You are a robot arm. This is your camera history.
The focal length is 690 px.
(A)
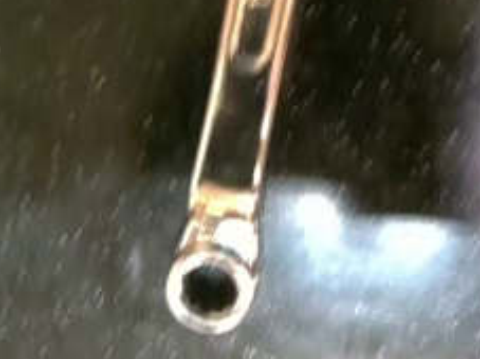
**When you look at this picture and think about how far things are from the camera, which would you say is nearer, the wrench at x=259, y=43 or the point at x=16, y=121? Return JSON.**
{"value": "wrench at x=259, y=43"}

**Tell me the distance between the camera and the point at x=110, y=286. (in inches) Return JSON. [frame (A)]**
{"value_in": 6.3}

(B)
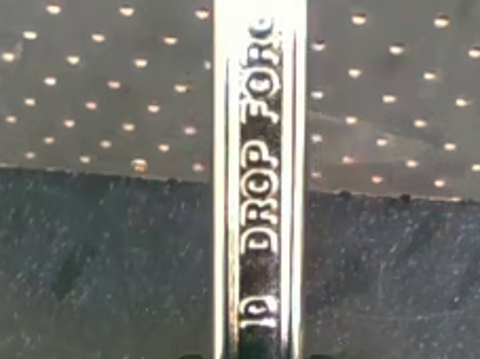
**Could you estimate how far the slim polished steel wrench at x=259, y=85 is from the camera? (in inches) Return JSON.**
{"value_in": 2.9}

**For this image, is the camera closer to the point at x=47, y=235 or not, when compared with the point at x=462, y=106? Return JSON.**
{"value": false}

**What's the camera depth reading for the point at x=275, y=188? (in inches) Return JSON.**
{"value_in": 3.0}

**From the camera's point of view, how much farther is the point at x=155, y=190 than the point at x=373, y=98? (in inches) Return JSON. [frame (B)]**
{"value_in": 2.5}

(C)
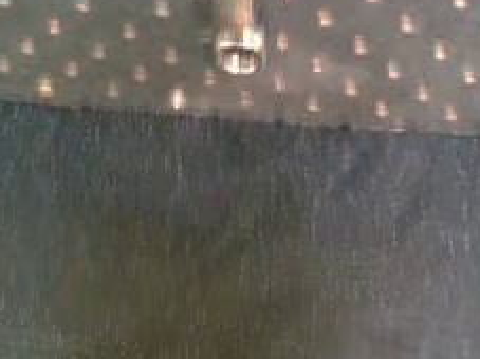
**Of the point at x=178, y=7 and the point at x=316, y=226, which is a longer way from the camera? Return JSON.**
{"value": "point at x=316, y=226"}

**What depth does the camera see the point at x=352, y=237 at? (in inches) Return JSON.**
{"value_in": 10.2}

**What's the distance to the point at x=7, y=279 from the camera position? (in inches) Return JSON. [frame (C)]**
{"value_in": 10.1}

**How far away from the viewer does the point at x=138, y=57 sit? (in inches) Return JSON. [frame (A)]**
{"value_in": 5.5}

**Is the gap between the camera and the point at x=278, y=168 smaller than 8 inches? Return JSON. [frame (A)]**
{"value": true}

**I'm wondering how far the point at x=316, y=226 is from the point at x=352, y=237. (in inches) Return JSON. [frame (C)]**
{"value_in": 0.6}

